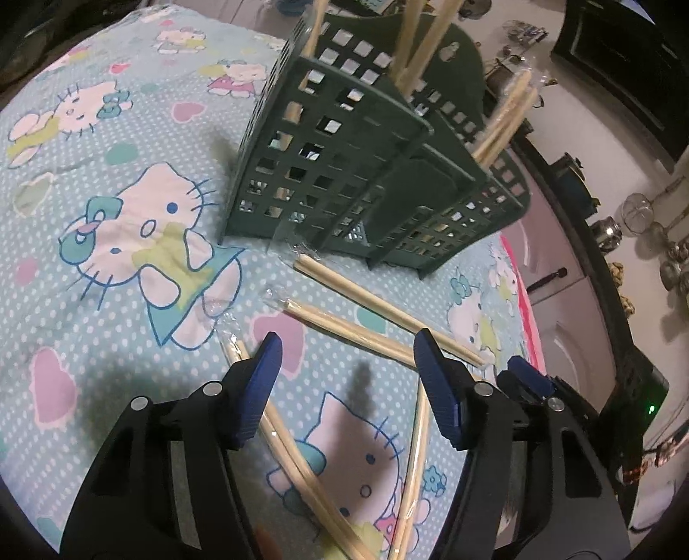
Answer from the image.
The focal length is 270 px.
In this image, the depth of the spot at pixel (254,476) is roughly 8.8 centimetres.
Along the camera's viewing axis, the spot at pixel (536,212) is 48.1 centimetres out.
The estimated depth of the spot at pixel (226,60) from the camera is 22.6 centimetres.
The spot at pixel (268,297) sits 13.7 centimetres from the camera.
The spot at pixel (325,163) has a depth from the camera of 10.8 centimetres.
